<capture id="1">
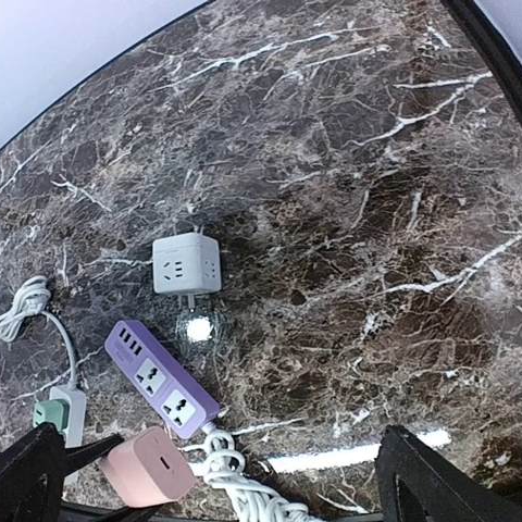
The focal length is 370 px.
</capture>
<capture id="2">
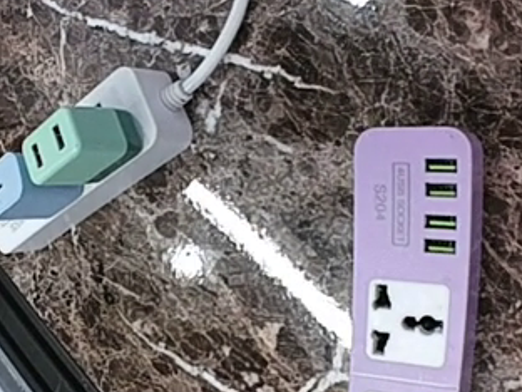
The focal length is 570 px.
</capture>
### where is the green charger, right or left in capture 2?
Left

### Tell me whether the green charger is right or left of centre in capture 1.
Left

